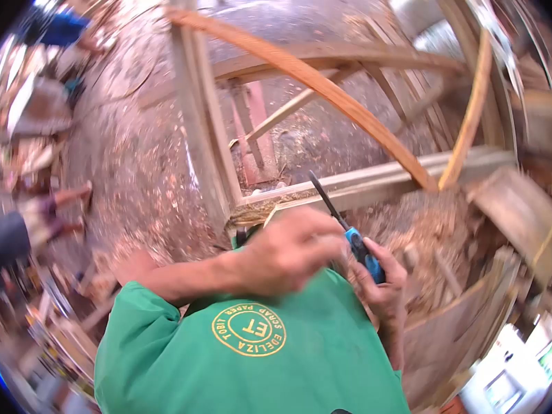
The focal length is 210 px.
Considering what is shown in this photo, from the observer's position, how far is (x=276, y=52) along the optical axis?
0.970ft

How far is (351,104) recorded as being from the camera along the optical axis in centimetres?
32.1

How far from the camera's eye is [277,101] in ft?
4.043

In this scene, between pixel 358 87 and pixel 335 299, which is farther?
pixel 358 87

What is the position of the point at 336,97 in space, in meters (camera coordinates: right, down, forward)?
(0.103, -0.188, 0.317)

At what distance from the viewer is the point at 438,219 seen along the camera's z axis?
54.20 inches

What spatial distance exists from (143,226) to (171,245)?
0.277 m

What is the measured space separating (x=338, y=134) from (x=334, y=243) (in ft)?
3.925

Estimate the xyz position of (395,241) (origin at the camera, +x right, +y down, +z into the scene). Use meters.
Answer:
(0.912, 0.257, 1.415)

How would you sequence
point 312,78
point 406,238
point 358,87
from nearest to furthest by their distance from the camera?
point 312,78, point 358,87, point 406,238

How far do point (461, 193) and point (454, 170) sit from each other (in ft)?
5.080

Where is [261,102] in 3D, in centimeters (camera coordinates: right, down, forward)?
(-9.5, -65.2, 121.2)

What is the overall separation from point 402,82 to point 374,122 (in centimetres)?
98.7

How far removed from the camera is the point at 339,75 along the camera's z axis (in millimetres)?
551

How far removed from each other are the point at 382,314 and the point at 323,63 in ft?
2.056

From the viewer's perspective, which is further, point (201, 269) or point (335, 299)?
point (335, 299)

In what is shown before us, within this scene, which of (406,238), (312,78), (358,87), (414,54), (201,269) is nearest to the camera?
(201,269)

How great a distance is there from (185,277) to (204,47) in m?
0.477

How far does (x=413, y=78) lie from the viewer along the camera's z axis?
45.17 inches

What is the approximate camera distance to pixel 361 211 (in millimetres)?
1409

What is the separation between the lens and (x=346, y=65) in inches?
19.23

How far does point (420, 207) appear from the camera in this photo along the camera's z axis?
1373 mm

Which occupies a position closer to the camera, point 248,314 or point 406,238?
point 248,314
